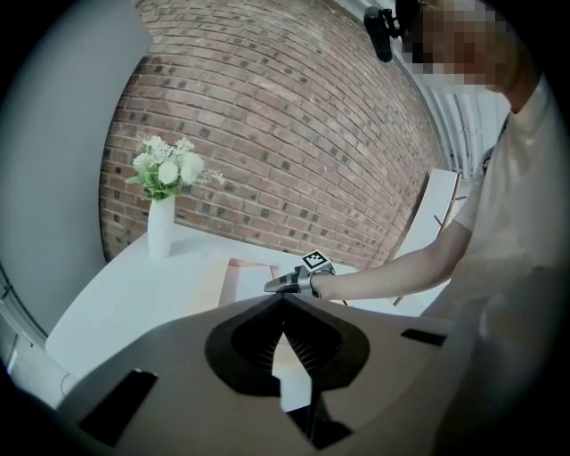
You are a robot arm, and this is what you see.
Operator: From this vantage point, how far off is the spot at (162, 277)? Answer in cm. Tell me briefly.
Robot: The distance between the lens and the spot at (162, 277) is 27.3cm.
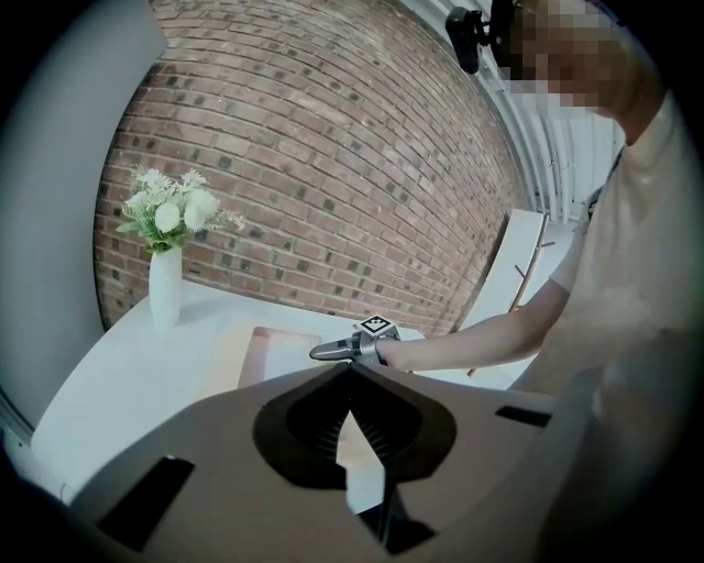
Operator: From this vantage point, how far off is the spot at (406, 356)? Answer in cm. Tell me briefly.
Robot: The distance between the lens and the spot at (406, 356) is 28.4cm.
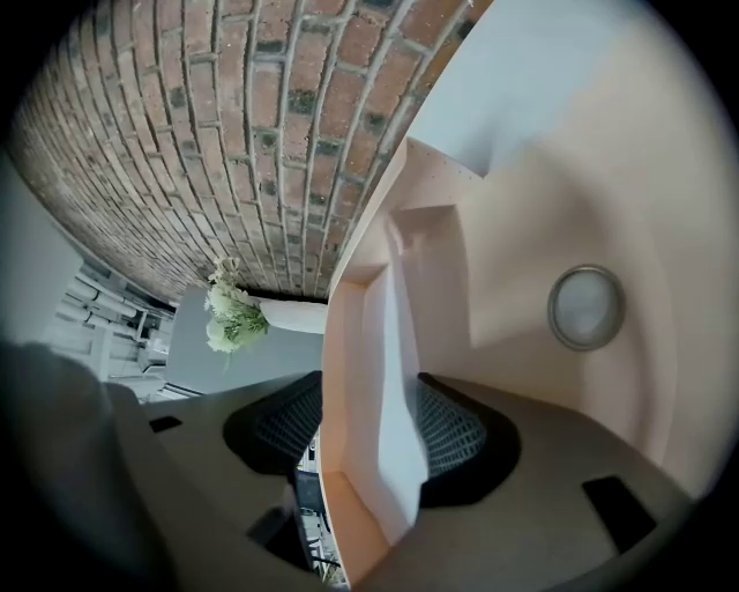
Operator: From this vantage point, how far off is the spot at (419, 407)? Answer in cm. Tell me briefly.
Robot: The distance between the lens and the spot at (419, 407) is 9.0cm.
